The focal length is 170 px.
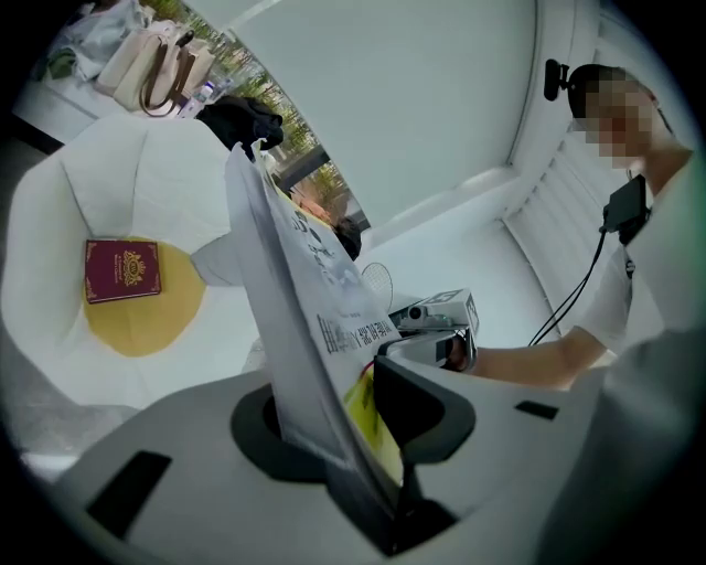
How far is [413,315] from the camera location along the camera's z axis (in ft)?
0.738

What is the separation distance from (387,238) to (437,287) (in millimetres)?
1202

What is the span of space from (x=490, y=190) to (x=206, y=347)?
2.401m

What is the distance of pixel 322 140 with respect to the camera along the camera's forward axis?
75.0cm

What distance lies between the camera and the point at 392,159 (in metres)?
1.001

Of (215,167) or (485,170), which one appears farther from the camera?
(485,170)

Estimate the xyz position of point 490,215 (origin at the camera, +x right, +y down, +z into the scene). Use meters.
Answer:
(1.951, -0.902, 1.885)

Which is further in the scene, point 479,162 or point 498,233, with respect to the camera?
point 498,233

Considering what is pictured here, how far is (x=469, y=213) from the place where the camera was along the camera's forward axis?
1.625 metres

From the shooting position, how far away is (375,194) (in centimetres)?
127.3

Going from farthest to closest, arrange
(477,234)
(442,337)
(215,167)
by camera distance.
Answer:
1. (477,234)
2. (215,167)
3. (442,337)

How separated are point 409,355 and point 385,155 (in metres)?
1.229

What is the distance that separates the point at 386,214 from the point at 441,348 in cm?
160.2

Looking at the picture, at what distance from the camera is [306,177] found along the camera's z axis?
96.3 centimetres

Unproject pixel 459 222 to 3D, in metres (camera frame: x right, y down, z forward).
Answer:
(1.278, -0.683, 1.745)

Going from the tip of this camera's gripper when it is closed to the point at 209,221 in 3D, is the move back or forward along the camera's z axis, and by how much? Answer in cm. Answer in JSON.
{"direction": "forward", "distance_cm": 32.2}

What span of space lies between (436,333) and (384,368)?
10.5 cm

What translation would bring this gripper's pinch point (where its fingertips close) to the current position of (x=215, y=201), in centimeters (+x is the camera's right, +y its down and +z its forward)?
(-44.7, -30.3, 30.5)

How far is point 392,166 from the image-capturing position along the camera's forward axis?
1055 millimetres

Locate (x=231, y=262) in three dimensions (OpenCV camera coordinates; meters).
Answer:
(-0.447, -0.063, 0.531)

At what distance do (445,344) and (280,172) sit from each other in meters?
1.262

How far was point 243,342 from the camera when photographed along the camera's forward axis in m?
0.517

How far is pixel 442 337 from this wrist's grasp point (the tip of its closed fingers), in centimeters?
9.0

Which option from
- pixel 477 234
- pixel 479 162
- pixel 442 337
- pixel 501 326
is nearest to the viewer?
pixel 442 337

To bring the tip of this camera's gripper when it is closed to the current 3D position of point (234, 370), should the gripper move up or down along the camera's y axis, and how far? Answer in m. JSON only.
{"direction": "down", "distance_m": 0.262}

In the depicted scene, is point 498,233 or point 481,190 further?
point 498,233

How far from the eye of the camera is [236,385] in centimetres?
6.4
